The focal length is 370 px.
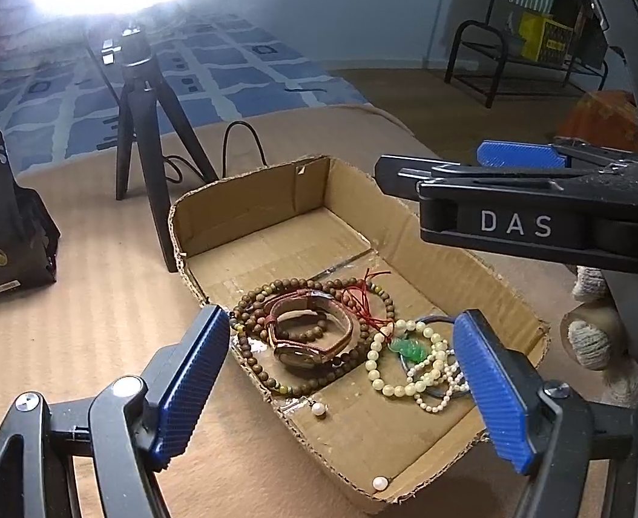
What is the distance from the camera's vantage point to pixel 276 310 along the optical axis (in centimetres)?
26.3

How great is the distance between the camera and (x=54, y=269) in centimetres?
29.1

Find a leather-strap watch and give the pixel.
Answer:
(313, 336)

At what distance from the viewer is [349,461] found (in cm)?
21.0

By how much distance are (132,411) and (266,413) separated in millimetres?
172

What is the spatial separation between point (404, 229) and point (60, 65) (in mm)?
986

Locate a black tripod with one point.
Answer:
(143,124)

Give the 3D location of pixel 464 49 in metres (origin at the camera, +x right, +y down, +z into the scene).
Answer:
(0.874, -1.245, 1.860)

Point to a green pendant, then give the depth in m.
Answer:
[407, 350], 0.263 m

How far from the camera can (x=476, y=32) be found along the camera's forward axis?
1.645m

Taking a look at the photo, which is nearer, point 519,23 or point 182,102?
point 182,102

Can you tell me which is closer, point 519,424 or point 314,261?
point 519,424

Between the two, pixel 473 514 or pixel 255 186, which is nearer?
pixel 473 514

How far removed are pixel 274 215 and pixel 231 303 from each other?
106 mm

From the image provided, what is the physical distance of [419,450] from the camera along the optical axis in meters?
0.216

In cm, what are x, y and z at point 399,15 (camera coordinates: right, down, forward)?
(41.2, -125.4, 160.1)

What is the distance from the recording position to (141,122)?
0.858 feet

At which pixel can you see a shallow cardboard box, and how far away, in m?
(276, 209), 0.352 m

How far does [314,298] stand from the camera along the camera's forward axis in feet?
0.898

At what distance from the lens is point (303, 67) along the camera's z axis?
758mm

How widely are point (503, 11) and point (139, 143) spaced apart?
2.253m
